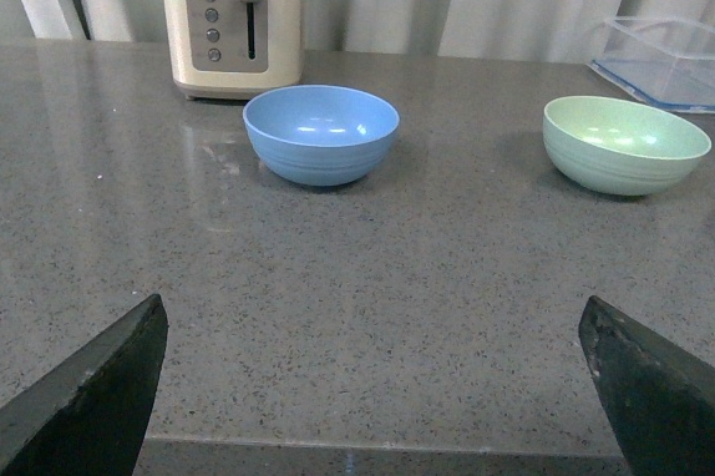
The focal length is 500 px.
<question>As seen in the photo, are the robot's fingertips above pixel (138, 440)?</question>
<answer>Yes.</answer>
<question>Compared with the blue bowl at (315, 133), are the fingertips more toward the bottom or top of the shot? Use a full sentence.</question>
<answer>The fingertips are closer to the bottom edge than the blue bowl at (315, 133).</answer>
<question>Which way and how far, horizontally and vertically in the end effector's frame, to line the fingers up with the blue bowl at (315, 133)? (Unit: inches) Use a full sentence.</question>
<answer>The alignment correction needed for the blue bowl at (315, 133) in the tool frame is 0.6 inches left and 4.4 inches down.</answer>
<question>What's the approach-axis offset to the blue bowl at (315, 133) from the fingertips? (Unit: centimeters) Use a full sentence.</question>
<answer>In the pointing direction, the distance still to close between the jaws and the blue bowl at (315, 133) is 38.3 centimeters.</answer>
